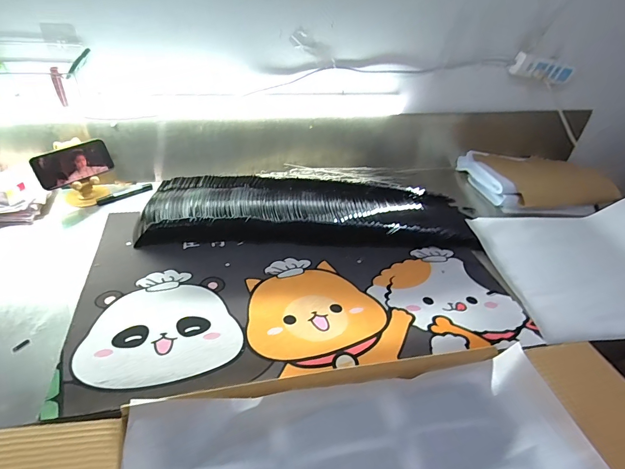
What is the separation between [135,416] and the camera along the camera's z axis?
0.458 metres

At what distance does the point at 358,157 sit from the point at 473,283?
0.554 m

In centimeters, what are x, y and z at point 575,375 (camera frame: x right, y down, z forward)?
(42.1, 22.7, 60.5)

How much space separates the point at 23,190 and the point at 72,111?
0.233 m

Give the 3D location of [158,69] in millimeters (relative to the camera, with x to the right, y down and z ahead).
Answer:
(-395, -421, 891)

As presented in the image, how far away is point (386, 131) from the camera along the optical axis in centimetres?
136.2

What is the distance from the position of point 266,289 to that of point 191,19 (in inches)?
25.79

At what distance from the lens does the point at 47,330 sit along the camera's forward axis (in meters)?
0.560

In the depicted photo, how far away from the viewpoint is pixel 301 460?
1.578ft

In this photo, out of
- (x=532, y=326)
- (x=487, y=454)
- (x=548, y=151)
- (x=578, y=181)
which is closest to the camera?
(x=487, y=454)

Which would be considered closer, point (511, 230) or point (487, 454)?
point (487, 454)

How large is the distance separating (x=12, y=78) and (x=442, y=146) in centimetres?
124.6

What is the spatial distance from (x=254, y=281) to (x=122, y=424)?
31.6 centimetres

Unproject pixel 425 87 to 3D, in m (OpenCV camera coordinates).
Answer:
(0.313, -0.410, 1.027)

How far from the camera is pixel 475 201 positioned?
1.078 m

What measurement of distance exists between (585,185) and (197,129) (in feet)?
3.462

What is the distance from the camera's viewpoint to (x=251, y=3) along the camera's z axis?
0.792 metres

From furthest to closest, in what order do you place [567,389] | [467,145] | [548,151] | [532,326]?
[467,145]
[548,151]
[532,326]
[567,389]

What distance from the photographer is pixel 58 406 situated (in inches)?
18.49

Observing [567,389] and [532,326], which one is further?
[532,326]

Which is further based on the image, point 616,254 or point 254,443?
point 616,254

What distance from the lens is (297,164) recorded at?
1031 mm

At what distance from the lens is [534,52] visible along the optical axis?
3.277 ft
